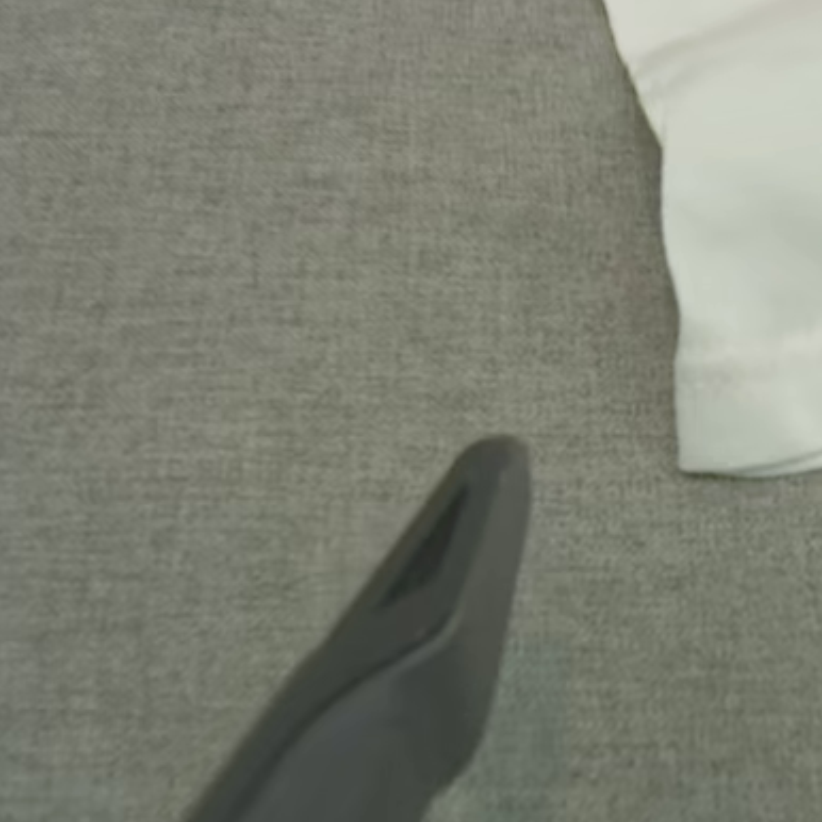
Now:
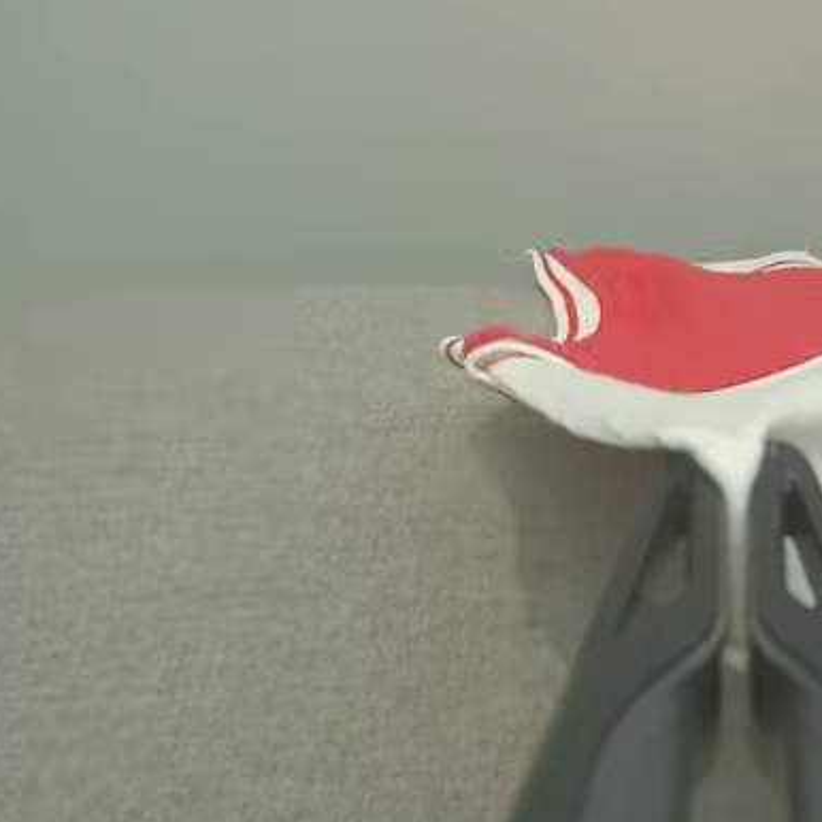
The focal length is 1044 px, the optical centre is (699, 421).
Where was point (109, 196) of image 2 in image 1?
out of view
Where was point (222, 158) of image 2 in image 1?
out of view
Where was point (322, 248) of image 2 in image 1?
out of view
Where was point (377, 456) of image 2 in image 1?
out of view
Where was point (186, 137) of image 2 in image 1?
out of view
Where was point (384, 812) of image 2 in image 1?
out of view
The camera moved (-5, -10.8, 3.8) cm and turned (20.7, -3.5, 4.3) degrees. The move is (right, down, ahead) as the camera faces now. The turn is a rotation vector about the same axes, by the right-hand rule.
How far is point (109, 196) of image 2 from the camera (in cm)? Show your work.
Same point in image 1: out of view, so can't triangulate
Depth by eye: about 63.1 cm
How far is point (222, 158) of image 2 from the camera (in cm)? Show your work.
Same point in image 1: out of view, so can't triangulate
Depth by eye: about 62.3 cm
